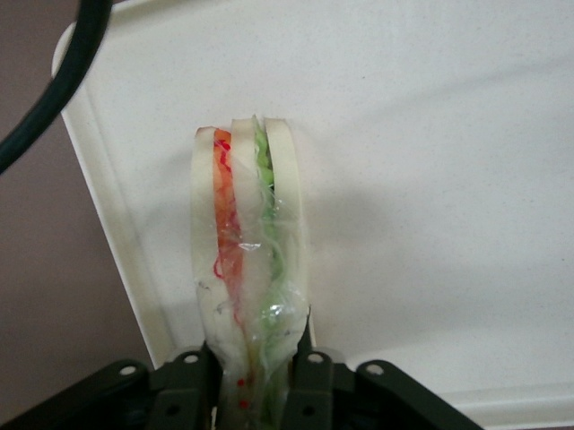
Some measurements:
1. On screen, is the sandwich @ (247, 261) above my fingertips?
yes
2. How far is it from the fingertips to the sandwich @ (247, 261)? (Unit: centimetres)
5.1
